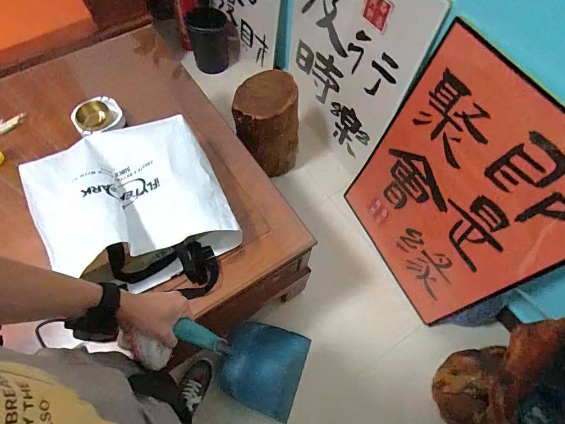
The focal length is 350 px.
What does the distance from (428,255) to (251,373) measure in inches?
27.23

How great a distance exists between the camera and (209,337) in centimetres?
53.7

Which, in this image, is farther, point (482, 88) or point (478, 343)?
point (478, 343)

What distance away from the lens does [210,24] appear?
5.022 ft

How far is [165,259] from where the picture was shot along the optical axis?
78.1 centimetres

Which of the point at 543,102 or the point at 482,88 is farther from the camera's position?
the point at 482,88

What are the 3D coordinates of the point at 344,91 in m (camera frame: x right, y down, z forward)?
(0.231, -0.450, 1.292)

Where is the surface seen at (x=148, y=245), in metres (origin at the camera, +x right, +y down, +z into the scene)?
(-0.285, 0.072, 0.740)

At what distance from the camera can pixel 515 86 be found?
0.76m

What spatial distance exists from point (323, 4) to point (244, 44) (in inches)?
23.29

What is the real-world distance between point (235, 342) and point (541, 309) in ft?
2.96

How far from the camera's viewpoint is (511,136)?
0.81m

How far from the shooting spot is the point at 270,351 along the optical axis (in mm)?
1155

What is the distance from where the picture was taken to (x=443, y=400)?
43.51 inches

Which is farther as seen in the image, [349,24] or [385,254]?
[385,254]

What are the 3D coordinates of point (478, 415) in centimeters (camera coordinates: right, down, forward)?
(56.8, 58.8, 103.3)

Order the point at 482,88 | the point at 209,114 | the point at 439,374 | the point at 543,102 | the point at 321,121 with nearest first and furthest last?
the point at 543,102, the point at 482,88, the point at 209,114, the point at 439,374, the point at 321,121

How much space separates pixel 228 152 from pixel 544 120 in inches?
29.57

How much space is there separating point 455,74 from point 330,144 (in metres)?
0.72

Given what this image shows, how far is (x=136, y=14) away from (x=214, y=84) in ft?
1.60

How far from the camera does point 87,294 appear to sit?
0.44 metres

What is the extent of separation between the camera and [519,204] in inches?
33.92

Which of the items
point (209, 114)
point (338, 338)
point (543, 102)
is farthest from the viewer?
point (338, 338)
